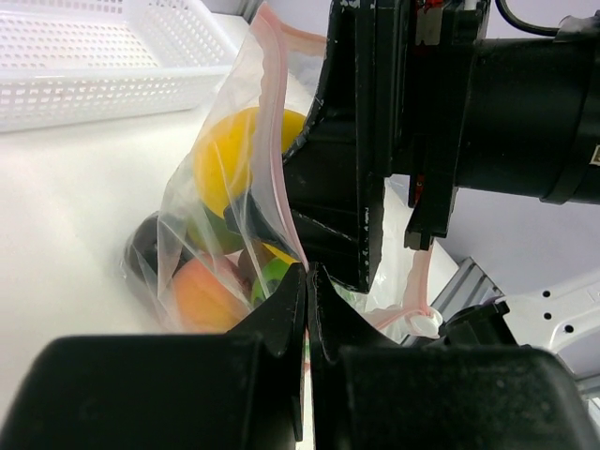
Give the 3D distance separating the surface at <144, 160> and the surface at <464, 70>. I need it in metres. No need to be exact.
0.42 metres
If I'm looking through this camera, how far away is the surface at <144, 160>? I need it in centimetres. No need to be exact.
45 centimetres
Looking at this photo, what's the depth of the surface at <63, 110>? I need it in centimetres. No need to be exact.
38 centimetres
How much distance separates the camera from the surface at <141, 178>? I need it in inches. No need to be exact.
17 inches
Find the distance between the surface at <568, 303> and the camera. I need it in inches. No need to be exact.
14 inches
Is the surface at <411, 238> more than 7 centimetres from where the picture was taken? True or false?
True
